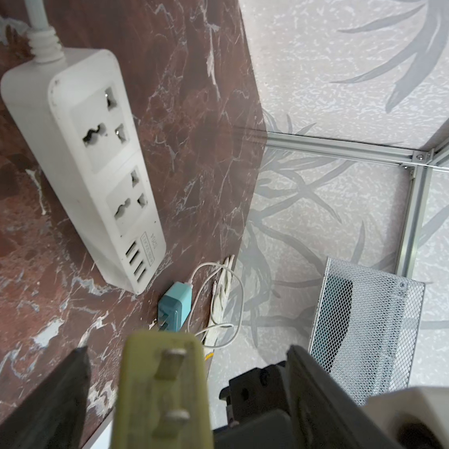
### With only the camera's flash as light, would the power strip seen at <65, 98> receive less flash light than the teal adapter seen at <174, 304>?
no

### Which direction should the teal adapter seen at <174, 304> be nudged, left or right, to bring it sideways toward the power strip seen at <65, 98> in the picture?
left

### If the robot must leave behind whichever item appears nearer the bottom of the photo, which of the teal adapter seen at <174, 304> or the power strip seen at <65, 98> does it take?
the power strip

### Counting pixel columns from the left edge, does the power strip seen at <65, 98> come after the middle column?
no

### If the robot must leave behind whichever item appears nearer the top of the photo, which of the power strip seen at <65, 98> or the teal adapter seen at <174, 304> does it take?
the teal adapter

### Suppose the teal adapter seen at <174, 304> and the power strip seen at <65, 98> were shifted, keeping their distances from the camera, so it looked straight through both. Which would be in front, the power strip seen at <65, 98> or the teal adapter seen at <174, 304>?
the power strip

